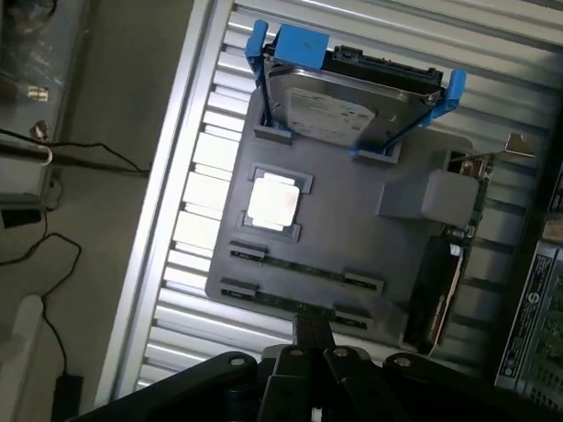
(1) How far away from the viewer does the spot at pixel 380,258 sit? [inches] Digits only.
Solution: 13.4
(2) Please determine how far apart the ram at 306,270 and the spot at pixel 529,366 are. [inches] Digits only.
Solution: 8.7
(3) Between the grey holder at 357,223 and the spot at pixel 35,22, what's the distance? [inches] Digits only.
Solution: 46.6
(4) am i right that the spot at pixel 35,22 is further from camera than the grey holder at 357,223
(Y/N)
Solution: Y
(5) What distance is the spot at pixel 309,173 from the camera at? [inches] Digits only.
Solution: 13.5
